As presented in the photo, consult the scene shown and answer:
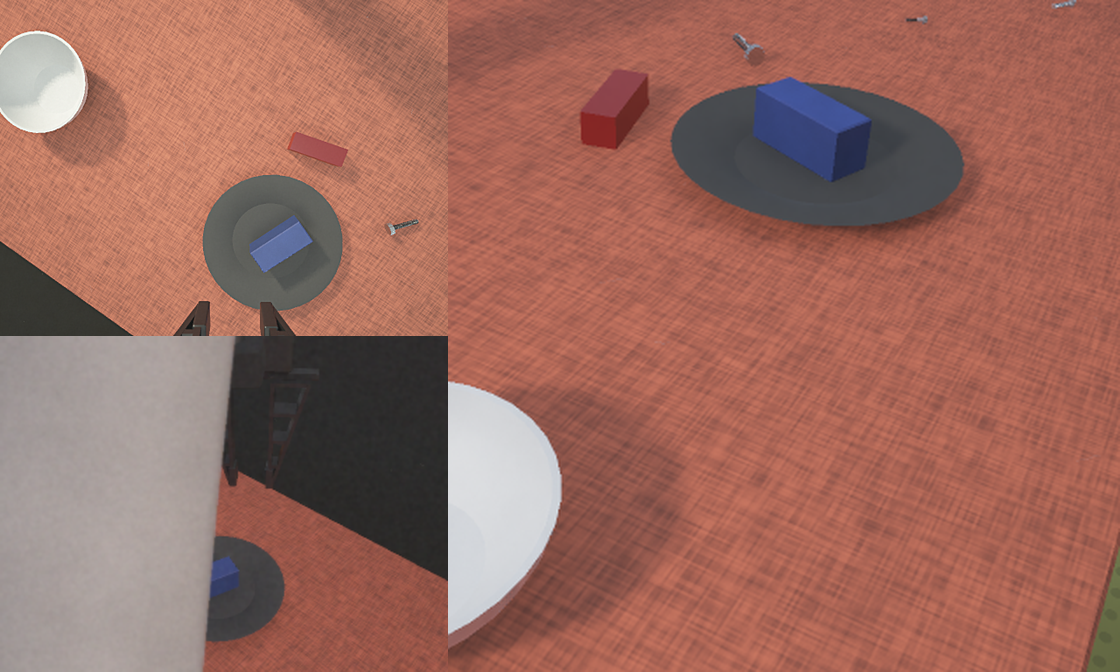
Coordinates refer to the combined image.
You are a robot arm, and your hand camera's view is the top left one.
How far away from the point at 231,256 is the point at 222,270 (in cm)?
2.1

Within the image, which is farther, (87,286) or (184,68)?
(87,286)

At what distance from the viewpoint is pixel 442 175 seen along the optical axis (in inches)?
12.82

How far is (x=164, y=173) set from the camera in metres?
0.35

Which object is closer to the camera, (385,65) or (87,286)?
(385,65)

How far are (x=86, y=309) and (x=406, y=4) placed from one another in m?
0.92

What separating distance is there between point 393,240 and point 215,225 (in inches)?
8.98

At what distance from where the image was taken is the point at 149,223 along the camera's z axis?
14.06 inches

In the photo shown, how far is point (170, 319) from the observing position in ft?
1.19

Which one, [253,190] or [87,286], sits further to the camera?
[87,286]

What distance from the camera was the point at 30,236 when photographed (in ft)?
1.22

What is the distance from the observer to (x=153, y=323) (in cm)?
36.5

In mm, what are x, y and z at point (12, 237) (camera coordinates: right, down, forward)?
(-300, 99, 373)

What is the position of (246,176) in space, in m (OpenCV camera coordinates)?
(0.030, 0.011, 0.344)

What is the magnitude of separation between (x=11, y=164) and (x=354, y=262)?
0.48m

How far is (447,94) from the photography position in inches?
12.60

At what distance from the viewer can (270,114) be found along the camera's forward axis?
33.7 cm
